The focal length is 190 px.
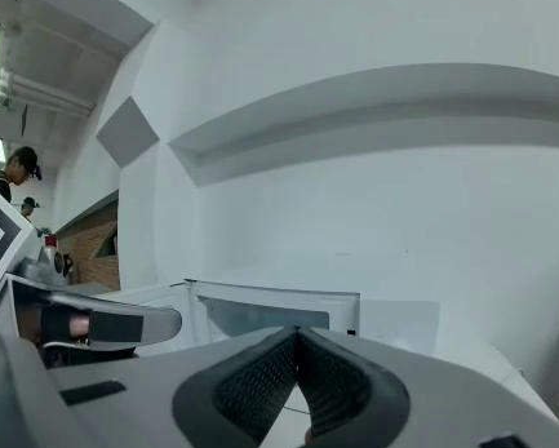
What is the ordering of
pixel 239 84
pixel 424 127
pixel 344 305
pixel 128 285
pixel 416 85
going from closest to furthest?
pixel 344 305 → pixel 416 85 → pixel 424 127 → pixel 239 84 → pixel 128 285

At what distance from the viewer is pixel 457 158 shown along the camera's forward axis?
377 millimetres

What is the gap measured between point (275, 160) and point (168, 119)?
46.8cm

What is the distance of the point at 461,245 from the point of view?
36.7 cm

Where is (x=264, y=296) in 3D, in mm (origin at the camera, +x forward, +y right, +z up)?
(296, -26, -113)

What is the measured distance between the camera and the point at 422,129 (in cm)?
42.2

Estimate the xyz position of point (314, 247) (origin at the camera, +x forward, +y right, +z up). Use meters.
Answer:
(0.553, 0.100, -0.067)

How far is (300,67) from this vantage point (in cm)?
42.9

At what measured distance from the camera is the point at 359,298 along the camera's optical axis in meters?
0.229

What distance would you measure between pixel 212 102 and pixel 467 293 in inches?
36.56

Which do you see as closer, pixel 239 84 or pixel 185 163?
pixel 239 84

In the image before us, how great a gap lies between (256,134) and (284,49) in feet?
0.969

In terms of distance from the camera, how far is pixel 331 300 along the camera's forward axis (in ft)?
0.815

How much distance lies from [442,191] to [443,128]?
0.603 ft

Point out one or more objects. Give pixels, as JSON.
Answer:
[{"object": "microwave", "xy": [279, 309]}]

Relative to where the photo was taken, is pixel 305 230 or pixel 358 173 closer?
pixel 358 173

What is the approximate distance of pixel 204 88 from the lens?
1.949ft

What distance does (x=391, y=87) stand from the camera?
395 mm
